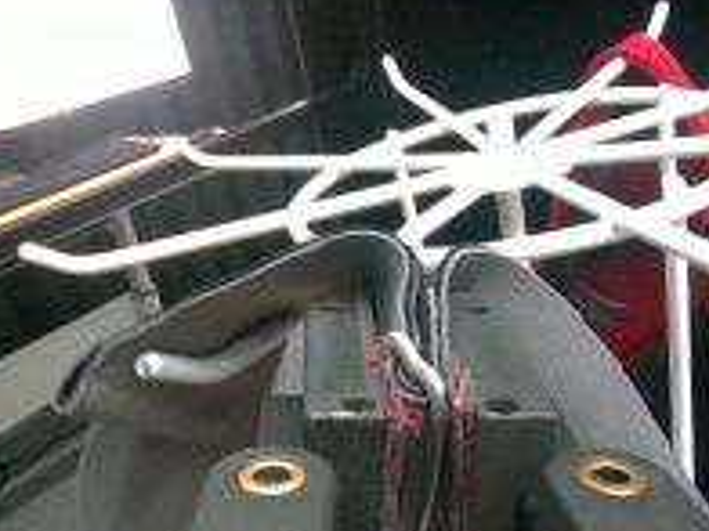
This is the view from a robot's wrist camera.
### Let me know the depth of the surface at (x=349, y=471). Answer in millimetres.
Close to 81 millimeters.

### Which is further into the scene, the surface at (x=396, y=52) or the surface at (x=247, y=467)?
The surface at (x=396, y=52) sits farther back.

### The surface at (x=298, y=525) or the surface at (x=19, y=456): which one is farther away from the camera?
The surface at (x=19, y=456) sits farther back.

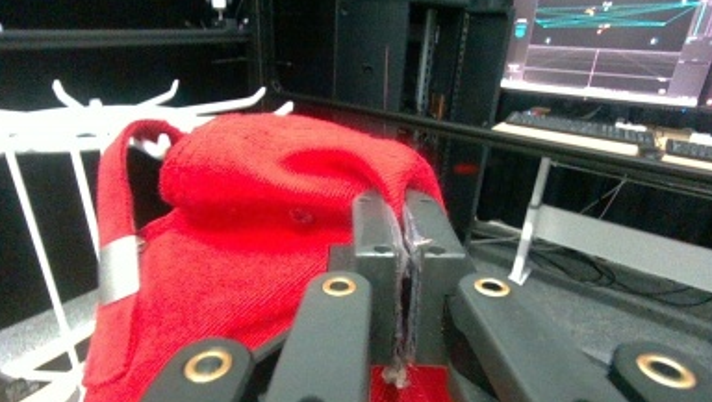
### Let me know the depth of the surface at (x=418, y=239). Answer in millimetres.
Close to 84 millimeters.

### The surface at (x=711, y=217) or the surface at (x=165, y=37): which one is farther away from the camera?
The surface at (x=711, y=217) sits farther back.

